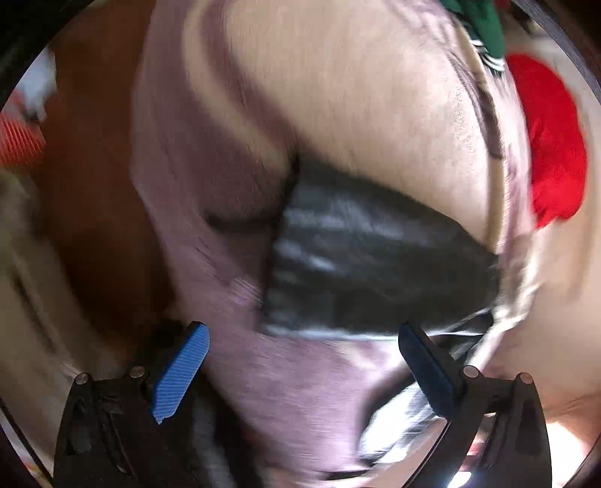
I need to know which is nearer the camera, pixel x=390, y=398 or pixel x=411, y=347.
Pixel x=411, y=347.
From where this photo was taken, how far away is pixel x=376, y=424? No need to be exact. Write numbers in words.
Twenty-five centimetres.
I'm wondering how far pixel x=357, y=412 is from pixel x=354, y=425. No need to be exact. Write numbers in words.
Three centimetres.
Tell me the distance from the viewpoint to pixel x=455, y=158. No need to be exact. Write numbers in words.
Eighteen centimetres.
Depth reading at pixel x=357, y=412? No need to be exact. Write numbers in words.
Twenty-four centimetres.
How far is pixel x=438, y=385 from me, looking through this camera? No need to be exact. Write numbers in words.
Seven centimetres.
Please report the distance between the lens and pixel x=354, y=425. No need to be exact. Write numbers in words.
Twenty-four centimetres.
